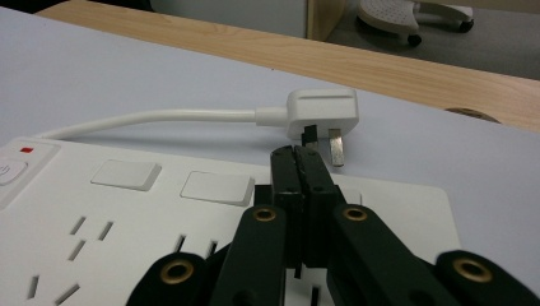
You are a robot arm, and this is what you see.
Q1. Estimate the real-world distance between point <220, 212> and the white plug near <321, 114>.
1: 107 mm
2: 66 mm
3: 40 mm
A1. 2

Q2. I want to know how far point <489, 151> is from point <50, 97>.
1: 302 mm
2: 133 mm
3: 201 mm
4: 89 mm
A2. 1

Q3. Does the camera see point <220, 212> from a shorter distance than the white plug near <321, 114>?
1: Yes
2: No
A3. 1

